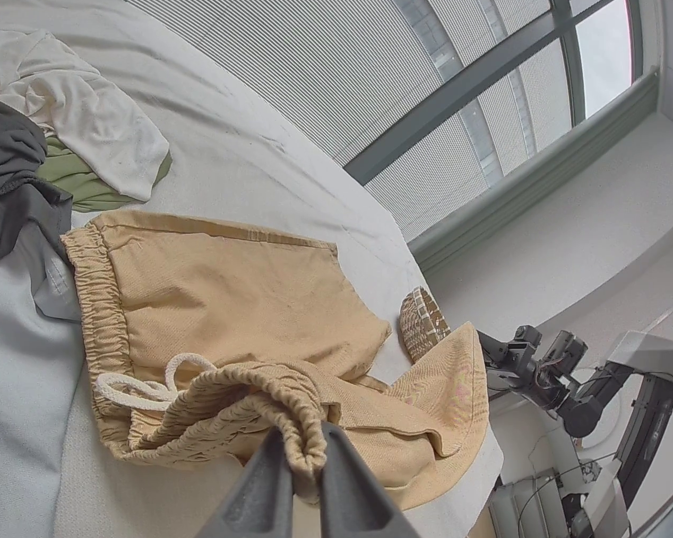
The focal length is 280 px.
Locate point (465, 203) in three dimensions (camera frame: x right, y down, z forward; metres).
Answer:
(0.888, -0.450, 1.800)

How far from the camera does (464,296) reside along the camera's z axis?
202.3cm

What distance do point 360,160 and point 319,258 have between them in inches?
44.61

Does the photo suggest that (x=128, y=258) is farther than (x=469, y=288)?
No

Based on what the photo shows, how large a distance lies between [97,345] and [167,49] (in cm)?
78.9

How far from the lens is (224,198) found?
1.247ft

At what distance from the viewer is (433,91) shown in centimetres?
128.6

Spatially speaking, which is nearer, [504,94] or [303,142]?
[303,142]

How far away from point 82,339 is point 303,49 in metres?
1.281

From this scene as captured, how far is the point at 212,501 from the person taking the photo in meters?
0.150

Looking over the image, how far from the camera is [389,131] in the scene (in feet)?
4.606

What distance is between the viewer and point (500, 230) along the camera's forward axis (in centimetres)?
196.7

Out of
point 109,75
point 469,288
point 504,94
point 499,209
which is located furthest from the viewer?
point 469,288

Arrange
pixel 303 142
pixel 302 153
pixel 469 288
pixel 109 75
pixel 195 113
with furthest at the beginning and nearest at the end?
pixel 469 288, pixel 303 142, pixel 302 153, pixel 195 113, pixel 109 75

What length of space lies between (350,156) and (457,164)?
0.645 meters

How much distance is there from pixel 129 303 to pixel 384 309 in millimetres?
553

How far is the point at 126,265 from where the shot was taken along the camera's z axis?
16.3 centimetres

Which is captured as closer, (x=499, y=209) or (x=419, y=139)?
(x=419, y=139)

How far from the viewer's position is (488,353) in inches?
15.99

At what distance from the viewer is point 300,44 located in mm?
949

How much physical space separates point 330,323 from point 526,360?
12.44 inches

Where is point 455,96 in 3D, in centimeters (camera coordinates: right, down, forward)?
(61.9, -86.5, 122.4)

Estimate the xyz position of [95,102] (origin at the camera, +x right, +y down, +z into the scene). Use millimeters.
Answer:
(-255, -190, 203)
